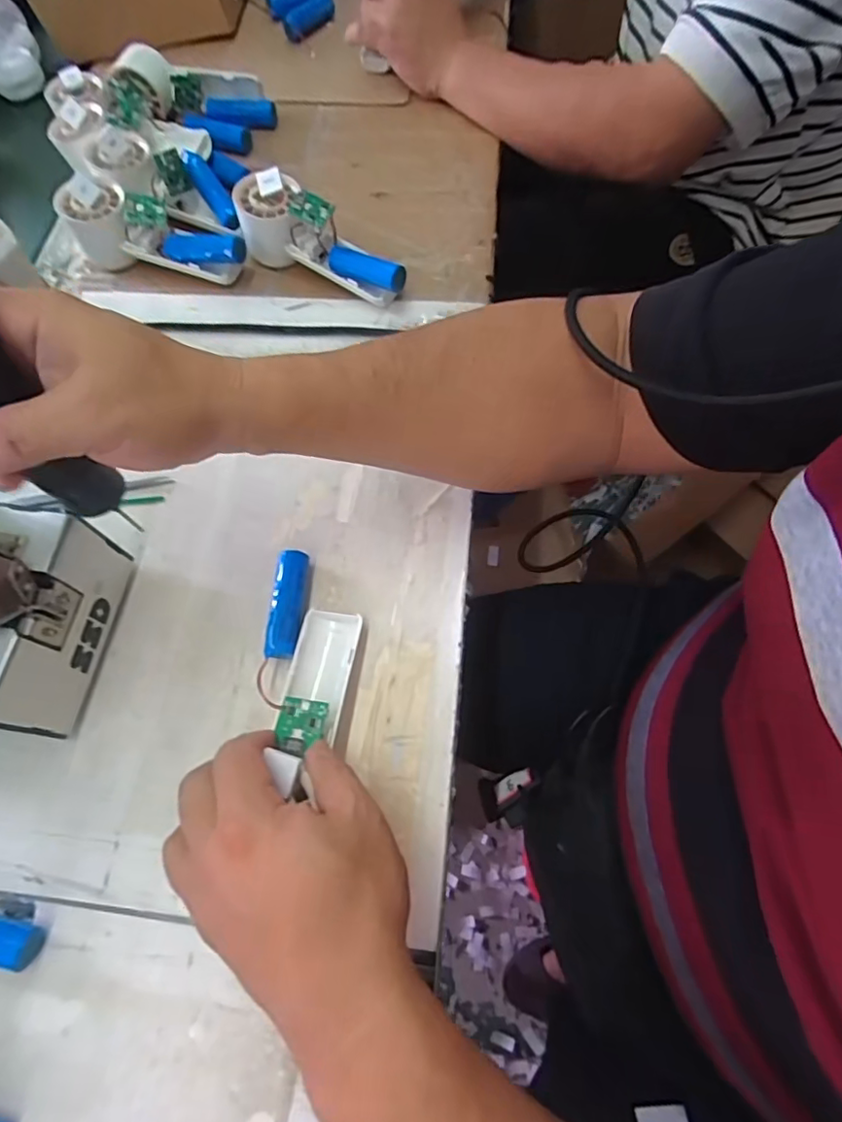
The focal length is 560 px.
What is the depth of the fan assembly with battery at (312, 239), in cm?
48.1
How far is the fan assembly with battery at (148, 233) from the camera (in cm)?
49.4
